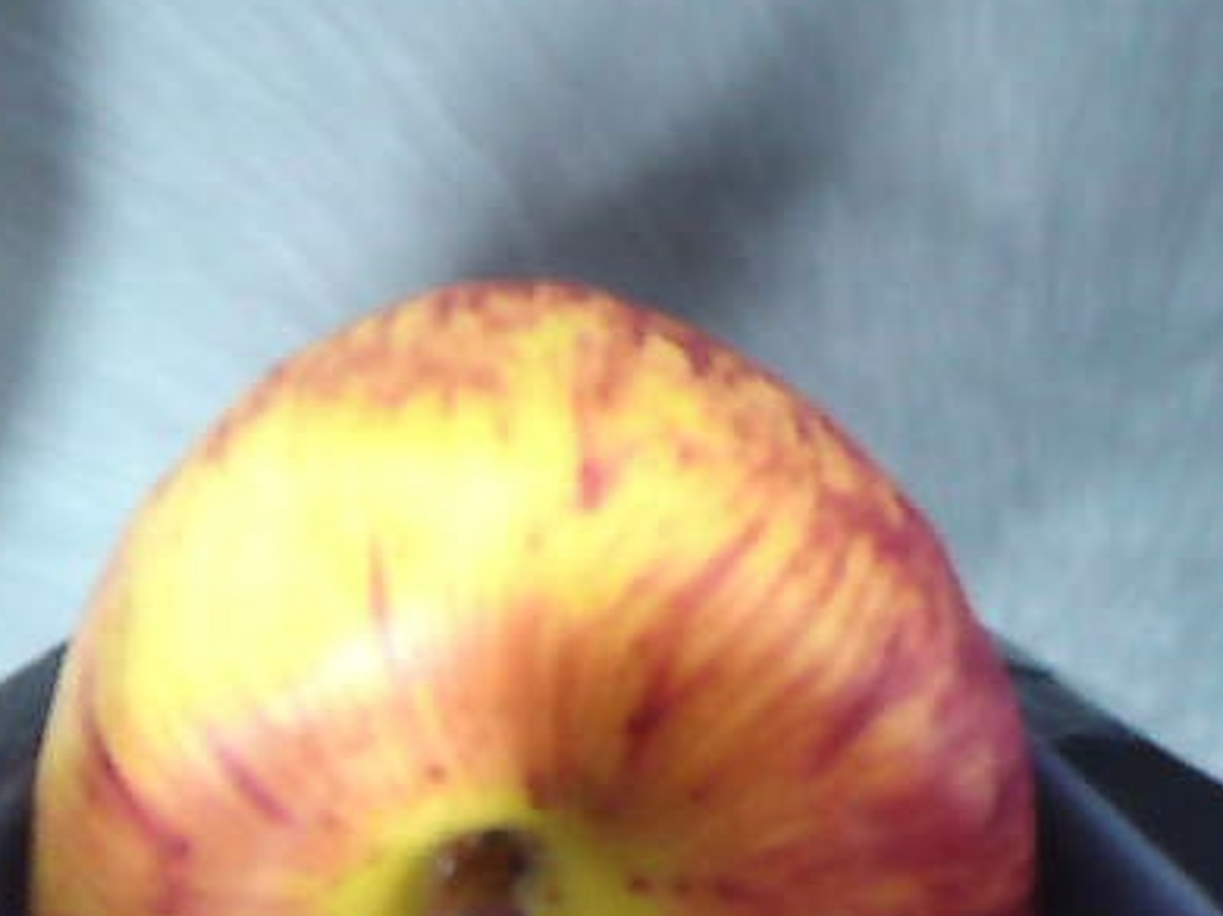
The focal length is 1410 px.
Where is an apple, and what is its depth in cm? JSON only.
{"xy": [540, 738], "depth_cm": 7.8}
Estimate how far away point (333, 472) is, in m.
0.08
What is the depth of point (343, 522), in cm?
7.9
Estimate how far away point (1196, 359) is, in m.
0.17
